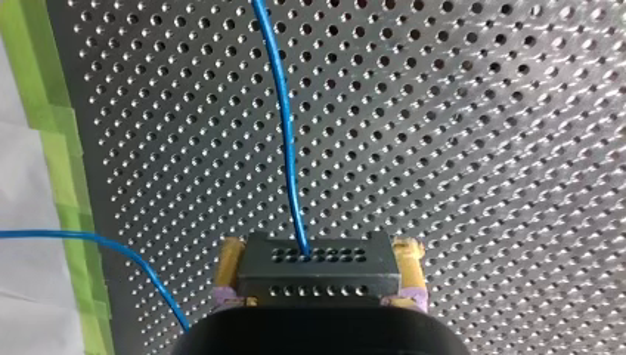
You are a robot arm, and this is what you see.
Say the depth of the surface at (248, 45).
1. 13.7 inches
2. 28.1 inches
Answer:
1. 13.7 inches
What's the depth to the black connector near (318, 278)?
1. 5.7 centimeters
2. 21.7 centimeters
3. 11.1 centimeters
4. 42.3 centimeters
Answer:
3. 11.1 centimeters
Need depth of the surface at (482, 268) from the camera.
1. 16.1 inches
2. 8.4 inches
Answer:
1. 16.1 inches
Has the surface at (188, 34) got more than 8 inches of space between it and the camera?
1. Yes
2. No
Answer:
1. Yes
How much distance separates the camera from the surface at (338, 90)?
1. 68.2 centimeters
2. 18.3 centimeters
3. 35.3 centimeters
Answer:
3. 35.3 centimeters
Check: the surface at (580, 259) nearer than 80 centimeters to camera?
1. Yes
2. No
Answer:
1. Yes
